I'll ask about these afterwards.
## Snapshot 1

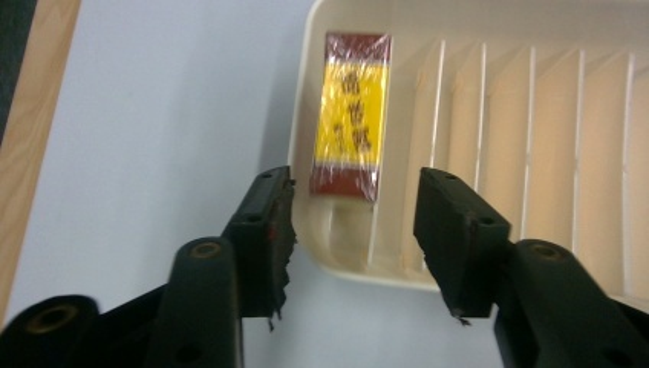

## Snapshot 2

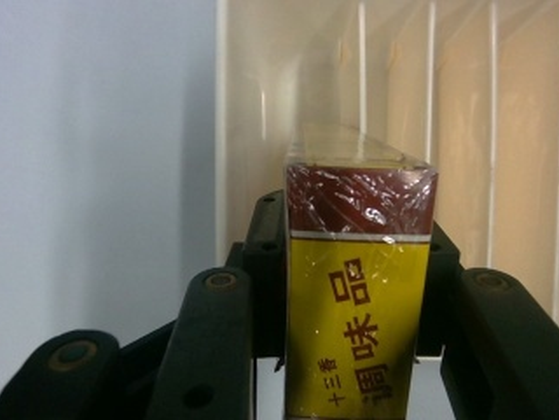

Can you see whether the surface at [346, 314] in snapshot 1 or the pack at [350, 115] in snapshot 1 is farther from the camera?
the surface at [346, 314] in snapshot 1
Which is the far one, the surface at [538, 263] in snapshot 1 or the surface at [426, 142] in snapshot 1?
the surface at [426, 142] in snapshot 1
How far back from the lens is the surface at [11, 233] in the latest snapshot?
~21.3 centimetres
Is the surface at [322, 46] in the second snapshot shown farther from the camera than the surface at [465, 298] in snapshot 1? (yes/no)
yes
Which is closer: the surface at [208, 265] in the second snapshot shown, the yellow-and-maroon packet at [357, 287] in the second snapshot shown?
the yellow-and-maroon packet at [357, 287] in the second snapshot shown
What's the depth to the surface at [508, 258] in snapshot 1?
~7.1 centimetres
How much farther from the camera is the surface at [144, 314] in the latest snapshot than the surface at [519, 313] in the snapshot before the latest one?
14.3 centimetres
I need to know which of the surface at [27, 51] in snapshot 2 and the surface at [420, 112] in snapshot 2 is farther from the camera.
the surface at [27, 51] in snapshot 2
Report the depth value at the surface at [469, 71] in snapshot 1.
~20.7 centimetres
